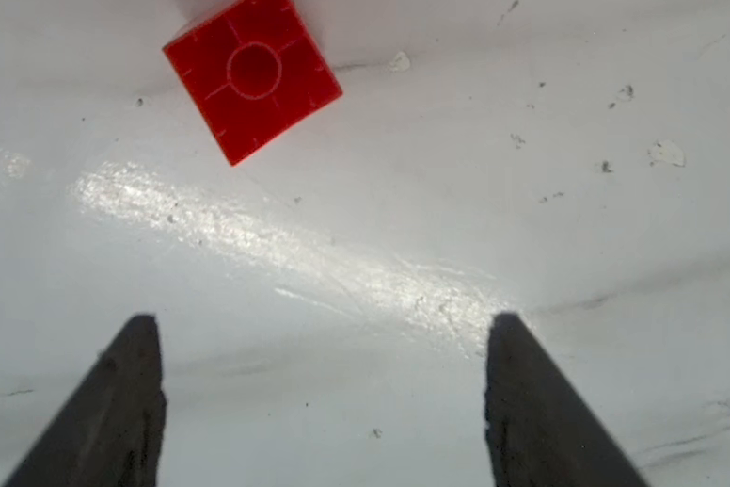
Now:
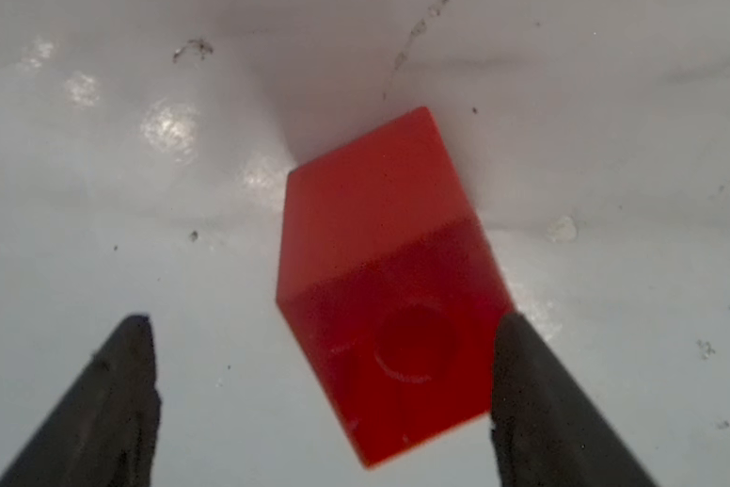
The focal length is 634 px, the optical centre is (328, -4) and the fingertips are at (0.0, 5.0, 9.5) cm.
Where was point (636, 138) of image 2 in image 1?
out of view
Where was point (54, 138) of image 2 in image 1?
[30, 41]
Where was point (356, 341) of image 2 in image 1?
[220, 86]
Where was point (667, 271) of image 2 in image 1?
[478, 84]
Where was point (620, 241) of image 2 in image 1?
[441, 66]
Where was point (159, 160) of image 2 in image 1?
[109, 48]
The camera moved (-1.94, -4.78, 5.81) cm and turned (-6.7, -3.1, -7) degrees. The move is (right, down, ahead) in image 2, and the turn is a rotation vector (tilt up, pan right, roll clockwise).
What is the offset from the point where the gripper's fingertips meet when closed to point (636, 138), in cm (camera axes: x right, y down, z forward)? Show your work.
Same point in image 1: out of view, so can't triangulate
Depth by eye ≈ 13.3 cm
Right of the camera ≈ 6.5 cm
Down from the camera ≈ 2.8 cm
Offset = (right, down, depth) - fingertips = (6.5, 2.8, 13.3) - (0.0, 5.0, 9.5) = (6.5, -2.2, 3.8) cm
Would the fingertips close on that exact spot? no
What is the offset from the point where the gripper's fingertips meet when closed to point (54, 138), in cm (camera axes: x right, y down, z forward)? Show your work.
Same point in image 1: (30, 41)
Lens distortion: small
With the camera's turn undone = (30, 41) rotated by (6.7, 3.1, 7) degrees = (72, -67)
Shift in y = -67 - 138 = -205 px
Pixels from centre = -67 - (-4) = -63 px
Depth = (focal length · move down - pixels from centre · move ahead) / shift = (634 · (-4.78) - (-63) · 5.81) / (-205) = (-3030.52 - (-366.03)) / (-205) = -2664.49 / (-205) = 13.0 cm
Right of the camera ≈ -5.6 cm
Down from the camera ≈ 2.7 cm
Offset = (right, down, depth) - fingertips = (-5.6, 2.7, 13.0) - (0.0, 5.0, 9.5) = (-5.6, -2.3, 3.5) cm
Would the fingertips close on that exact spot? no
